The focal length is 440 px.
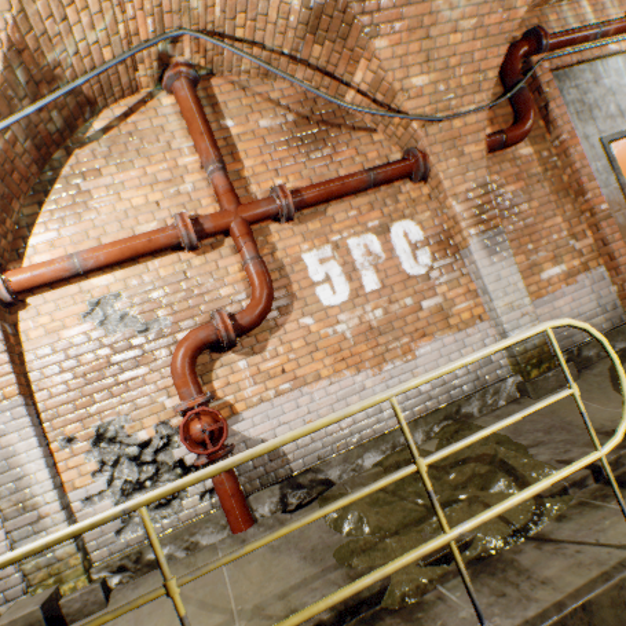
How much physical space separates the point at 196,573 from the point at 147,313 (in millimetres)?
2817

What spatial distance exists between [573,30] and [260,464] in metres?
6.42

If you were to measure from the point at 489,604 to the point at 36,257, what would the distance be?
4409 millimetres

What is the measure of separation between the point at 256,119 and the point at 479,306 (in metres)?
3.13

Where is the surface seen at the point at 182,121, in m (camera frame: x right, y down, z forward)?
(-1.32, -1.89, 4.64)

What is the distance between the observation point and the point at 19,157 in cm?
382

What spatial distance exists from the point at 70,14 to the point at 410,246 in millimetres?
3531

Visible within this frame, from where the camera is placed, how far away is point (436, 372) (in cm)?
222

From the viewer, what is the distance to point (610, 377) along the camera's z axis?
183 inches

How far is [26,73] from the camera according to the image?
137 inches

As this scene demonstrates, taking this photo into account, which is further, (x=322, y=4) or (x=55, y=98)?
(x=322, y=4)

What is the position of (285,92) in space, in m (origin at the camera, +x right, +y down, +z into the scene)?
(-0.30, -2.32, 5.00)

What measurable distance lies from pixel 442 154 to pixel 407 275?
1.31m

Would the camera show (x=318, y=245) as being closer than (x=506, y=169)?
Yes

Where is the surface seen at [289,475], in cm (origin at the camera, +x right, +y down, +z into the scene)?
(-23, 157, 408)

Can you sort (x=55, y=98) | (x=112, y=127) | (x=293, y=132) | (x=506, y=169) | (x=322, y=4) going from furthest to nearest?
(x=506, y=169), (x=293, y=132), (x=112, y=127), (x=322, y=4), (x=55, y=98)

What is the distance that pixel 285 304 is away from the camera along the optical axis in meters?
4.46

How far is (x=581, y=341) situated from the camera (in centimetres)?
520

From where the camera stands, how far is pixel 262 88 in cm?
494

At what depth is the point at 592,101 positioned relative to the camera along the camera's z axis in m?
5.90

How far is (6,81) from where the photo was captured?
10.9 feet

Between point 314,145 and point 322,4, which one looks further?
point 314,145

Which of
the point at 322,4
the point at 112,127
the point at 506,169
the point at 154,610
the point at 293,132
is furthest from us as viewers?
the point at 506,169
